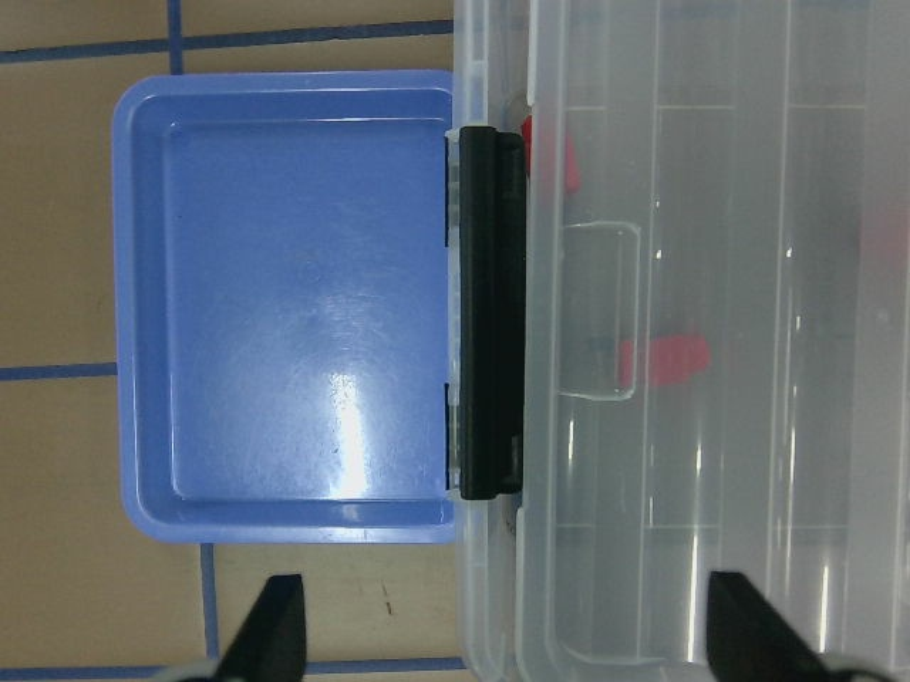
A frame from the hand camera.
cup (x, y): Not in this picture.
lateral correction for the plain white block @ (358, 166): Can't see any plain white block.
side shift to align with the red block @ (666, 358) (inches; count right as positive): +3.6
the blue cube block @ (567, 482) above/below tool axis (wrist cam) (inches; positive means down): No blue cube block visible.
